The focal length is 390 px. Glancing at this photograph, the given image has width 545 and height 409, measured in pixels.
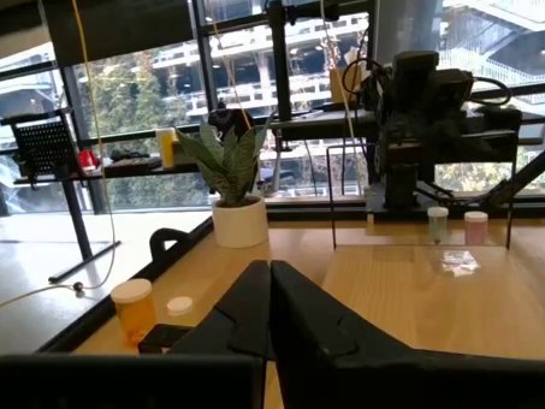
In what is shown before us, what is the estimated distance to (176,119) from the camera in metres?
3.13

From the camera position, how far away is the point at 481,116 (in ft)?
1.74

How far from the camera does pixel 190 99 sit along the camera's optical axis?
3.06m

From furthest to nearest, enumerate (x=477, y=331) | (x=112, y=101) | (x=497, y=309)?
(x=112, y=101), (x=497, y=309), (x=477, y=331)

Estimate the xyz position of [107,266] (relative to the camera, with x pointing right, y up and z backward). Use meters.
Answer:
(-1.107, -0.416, -2.503)

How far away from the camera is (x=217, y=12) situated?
286.0 centimetres

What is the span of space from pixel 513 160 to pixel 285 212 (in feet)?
1.24

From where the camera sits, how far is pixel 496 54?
2.75 meters

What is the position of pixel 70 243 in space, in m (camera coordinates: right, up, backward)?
(-1.623, -0.313, -2.965)

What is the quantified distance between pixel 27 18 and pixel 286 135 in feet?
9.72

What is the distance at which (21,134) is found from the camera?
2.03m

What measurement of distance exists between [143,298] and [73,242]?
2.96 m

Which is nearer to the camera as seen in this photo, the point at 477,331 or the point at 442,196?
the point at 477,331

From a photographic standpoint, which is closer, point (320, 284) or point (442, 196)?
point (320, 284)

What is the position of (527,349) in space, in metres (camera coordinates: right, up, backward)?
(0.186, -0.106, -0.300)

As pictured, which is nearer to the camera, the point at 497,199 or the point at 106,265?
the point at 497,199

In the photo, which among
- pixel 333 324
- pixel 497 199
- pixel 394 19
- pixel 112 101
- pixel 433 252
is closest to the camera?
pixel 333 324

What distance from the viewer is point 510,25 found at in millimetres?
2681

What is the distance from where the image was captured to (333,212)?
741 millimetres

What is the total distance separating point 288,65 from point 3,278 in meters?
2.38

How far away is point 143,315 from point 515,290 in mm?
373

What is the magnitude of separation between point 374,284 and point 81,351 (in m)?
0.33

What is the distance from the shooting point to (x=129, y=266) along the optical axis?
2.46 metres
